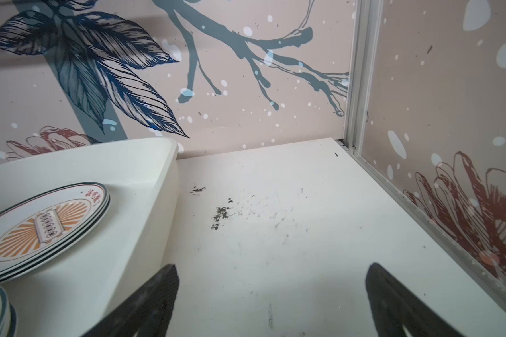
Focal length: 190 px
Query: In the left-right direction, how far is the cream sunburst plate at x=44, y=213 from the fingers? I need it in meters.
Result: 0.383 m to the left
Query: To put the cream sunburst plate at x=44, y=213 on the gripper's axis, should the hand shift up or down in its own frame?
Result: down
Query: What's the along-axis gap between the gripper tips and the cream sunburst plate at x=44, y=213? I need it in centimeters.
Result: 18.7 cm
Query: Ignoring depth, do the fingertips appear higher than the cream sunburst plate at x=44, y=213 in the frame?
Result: no
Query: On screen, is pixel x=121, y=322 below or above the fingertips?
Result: below
